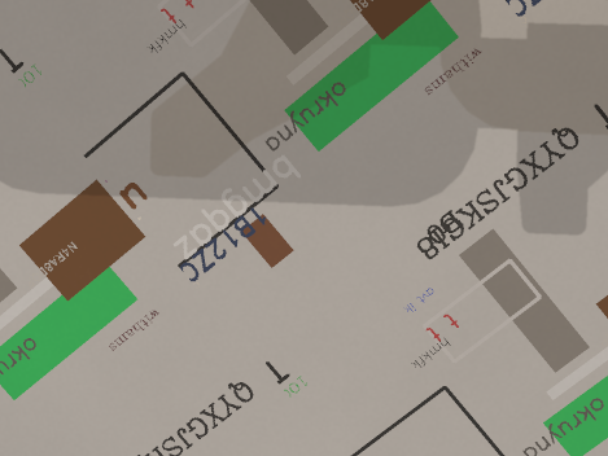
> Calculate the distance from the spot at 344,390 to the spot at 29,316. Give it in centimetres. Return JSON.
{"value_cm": 5.5}
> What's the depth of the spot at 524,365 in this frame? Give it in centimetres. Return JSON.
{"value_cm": 17.2}
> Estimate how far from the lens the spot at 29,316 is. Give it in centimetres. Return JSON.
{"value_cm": 17.3}
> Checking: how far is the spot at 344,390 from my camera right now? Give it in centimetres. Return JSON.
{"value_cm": 17.4}
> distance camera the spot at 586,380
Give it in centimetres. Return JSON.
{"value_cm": 17.3}
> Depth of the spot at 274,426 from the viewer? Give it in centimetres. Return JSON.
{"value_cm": 17.6}
